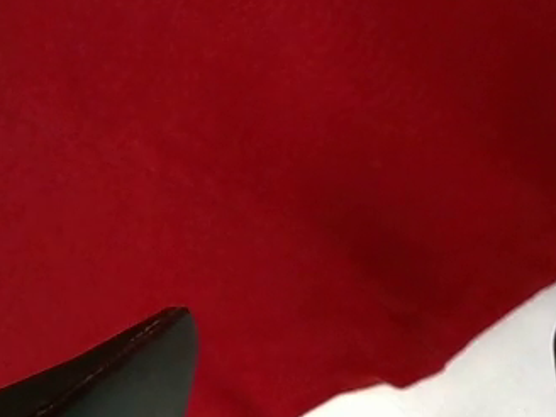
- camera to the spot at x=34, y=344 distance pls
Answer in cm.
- 24.6 centimeters.
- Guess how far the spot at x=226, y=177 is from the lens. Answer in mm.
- 204 millimeters.
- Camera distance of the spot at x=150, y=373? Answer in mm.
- 124 millimeters.
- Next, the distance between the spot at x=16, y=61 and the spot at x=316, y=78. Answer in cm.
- 8.5 centimeters.
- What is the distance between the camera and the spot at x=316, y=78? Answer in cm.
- 18.4 centimeters.
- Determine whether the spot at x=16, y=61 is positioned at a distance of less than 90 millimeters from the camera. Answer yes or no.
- No.
